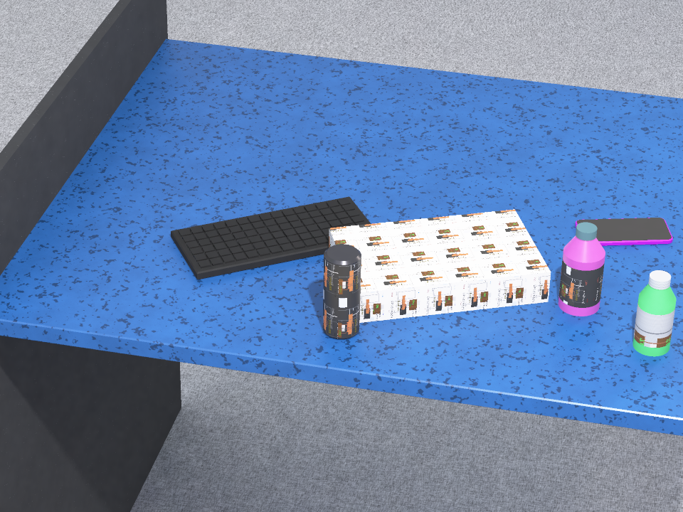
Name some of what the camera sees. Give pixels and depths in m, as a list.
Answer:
- bottle (654, 316): 2.594 m
- box (445, 264): 2.725 m

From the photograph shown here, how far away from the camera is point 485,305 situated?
2721 millimetres

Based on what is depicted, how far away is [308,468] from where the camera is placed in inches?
149.10

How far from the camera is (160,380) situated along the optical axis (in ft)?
12.319

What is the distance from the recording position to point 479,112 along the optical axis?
3.247m

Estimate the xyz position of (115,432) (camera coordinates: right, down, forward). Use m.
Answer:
(-0.427, 0.333, 3.489)

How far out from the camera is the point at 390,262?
2.729 metres

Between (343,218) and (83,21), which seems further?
(83,21)

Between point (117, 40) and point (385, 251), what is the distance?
72.2 centimetres

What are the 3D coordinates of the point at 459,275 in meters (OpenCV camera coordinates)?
(0.173, 0.029, 2.701)

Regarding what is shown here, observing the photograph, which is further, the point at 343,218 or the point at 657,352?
the point at 343,218

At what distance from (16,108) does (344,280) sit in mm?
2680

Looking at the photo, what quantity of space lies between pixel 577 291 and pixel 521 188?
1.222 ft

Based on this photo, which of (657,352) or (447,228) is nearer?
(657,352)

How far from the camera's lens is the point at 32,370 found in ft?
9.772

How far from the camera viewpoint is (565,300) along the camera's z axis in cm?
271.1

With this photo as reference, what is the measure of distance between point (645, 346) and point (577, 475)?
47.28 inches

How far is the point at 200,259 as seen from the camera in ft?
9.173
